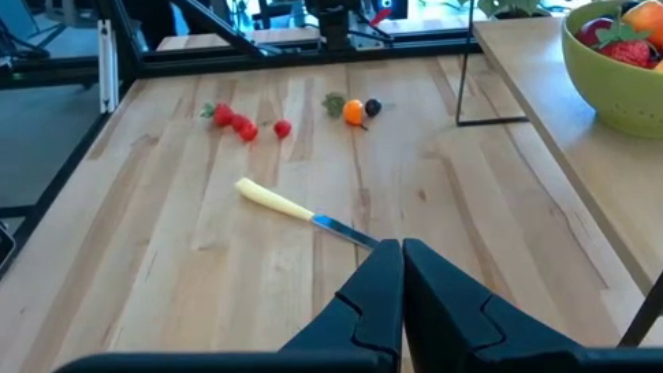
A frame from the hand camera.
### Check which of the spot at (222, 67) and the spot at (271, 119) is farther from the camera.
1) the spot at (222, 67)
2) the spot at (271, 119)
1

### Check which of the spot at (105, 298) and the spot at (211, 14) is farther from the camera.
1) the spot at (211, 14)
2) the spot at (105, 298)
1

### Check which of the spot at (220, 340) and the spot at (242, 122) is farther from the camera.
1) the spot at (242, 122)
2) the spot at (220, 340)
1

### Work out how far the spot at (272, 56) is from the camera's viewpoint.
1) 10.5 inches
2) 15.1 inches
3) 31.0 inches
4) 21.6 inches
3

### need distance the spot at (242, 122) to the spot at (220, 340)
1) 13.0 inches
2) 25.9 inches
1

